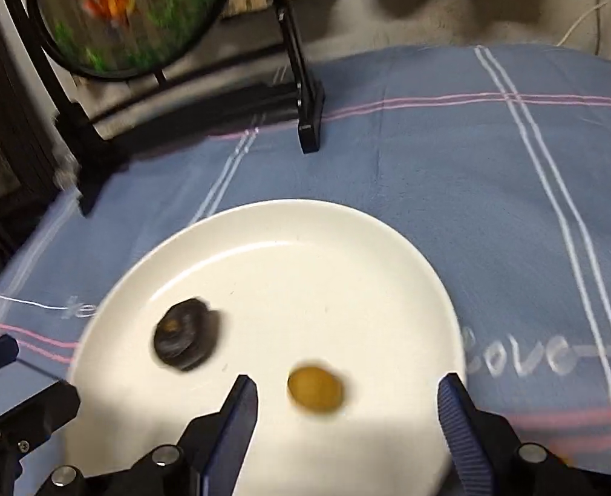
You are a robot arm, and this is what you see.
Q: depth from camera for the surface at (x=124, y=346)
Give it in millimeters. No need to be exact. Leave out the unit.
A: 247
Q: Which sits closer to the camera, the surface at (x=290, y=412) or the surface at (x=251, y=201), in this frame?
A: surface at (x=290, y=412)
Q: What's the depth to the surface at (x=369, y=439) in millimeters? No need to be exact. Leave out the unit.
A: 161
Q: For this photo, is the surface at (x=259, y=15) or the surface at (x=170, y=427) closer to the camera?
A: surface at (x=170, y=427)
Q: From the camera, how far is the surface at (x=296, y=221) in millimeters? No need to be exact. Leave out the unit.
A: 256
Q: How far are the surface at (x=170, y=427) and the surface at (x=124, y=346) from each other in millimeters? No need to be exact. Leave out the unit.
A: 79
